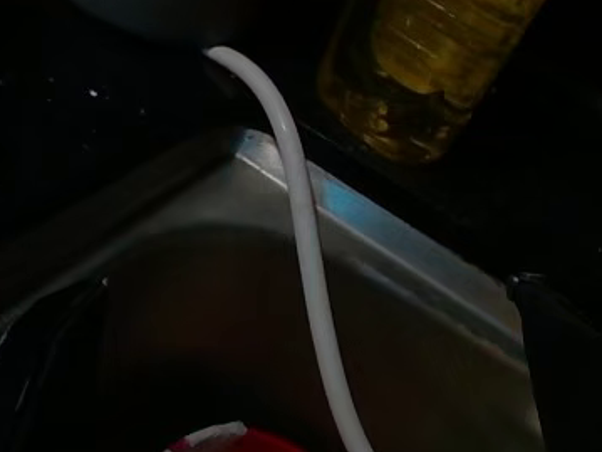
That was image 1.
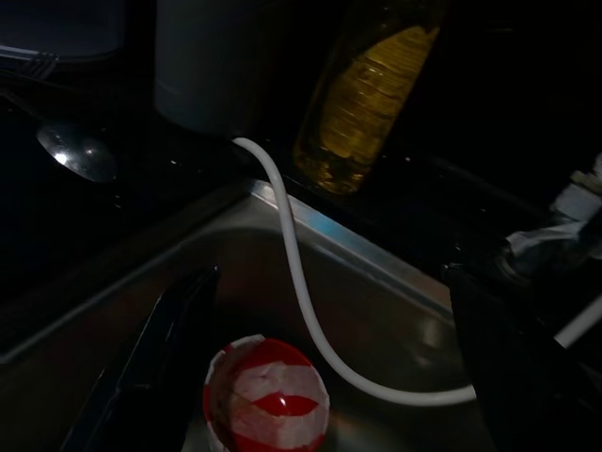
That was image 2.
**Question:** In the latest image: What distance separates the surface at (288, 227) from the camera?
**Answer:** around 333 millimetres

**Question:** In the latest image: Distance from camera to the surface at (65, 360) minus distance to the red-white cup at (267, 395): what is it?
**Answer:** around -175 millimetres

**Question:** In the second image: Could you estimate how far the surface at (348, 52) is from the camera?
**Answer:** around 334 millimetres

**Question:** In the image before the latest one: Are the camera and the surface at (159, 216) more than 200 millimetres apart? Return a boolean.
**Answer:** true

